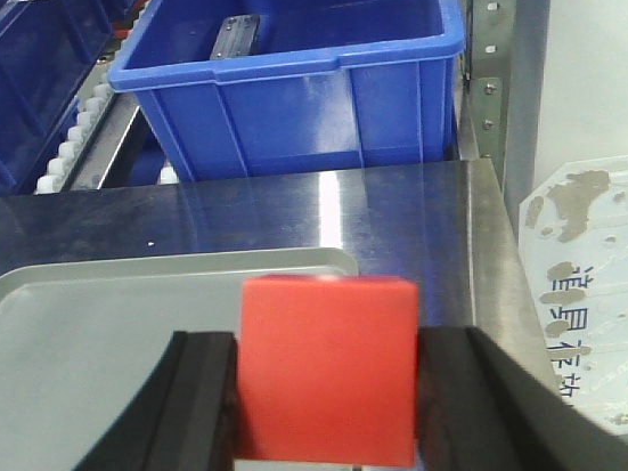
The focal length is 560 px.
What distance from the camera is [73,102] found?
0.859 metres

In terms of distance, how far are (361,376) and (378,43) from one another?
44.6cm

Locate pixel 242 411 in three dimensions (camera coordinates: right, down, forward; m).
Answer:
(-0.013, 0.032, 0.106)

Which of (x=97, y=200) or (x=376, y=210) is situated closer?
(x=376, y=210)

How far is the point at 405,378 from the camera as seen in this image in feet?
0.348

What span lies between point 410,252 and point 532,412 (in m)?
0.406

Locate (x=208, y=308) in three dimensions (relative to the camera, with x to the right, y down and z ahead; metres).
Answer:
(-0.087, 0.060, 0.468)

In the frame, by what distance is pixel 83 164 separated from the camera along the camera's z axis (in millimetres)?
723

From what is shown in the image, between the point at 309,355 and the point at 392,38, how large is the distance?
0.782 meters

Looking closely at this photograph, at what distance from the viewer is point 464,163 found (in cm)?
57.4

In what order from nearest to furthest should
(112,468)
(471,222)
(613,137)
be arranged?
(112,468) → (471,222) → (613,137)

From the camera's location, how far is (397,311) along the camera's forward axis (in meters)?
0.104

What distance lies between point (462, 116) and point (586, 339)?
559 millimetres

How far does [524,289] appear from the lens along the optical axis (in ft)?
1.423

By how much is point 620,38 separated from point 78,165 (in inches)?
27.96

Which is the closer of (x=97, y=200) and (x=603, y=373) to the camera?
(x=97, y=200)

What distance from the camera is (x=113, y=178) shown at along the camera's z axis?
695 mm

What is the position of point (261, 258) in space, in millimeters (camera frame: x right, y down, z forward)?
(-45, 20, 490)

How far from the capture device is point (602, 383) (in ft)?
3.475

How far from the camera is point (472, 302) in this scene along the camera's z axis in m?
0.433

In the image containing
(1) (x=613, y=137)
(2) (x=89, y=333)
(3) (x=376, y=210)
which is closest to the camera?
(2) (x=89, y=333)

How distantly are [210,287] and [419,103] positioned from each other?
26.3cm
